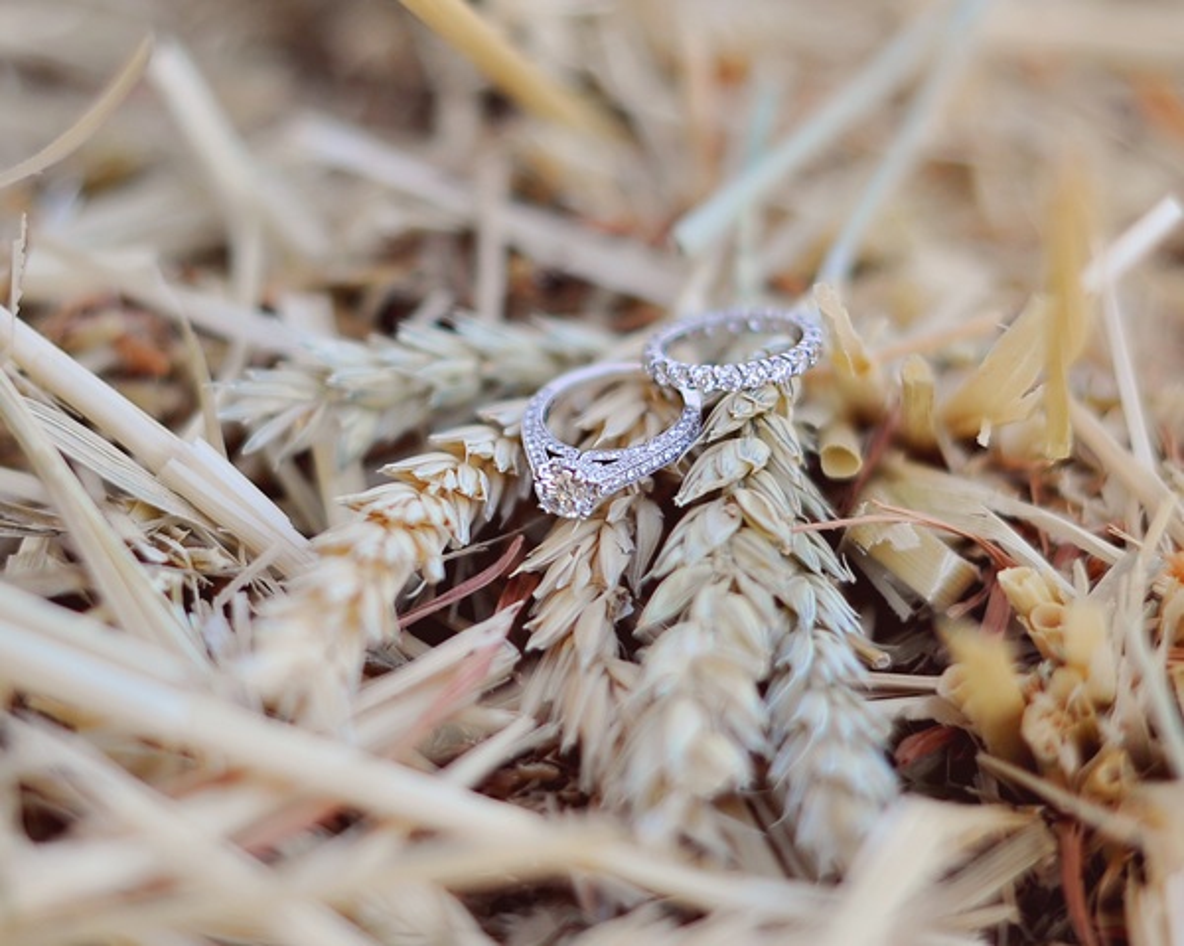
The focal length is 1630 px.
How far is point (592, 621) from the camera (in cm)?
17.1
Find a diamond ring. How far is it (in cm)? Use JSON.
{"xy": [596, 469], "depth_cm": 18.2}
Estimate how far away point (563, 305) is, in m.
0.247
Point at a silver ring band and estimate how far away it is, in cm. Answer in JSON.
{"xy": [737, 370], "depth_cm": 18.5}
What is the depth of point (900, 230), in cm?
25.2
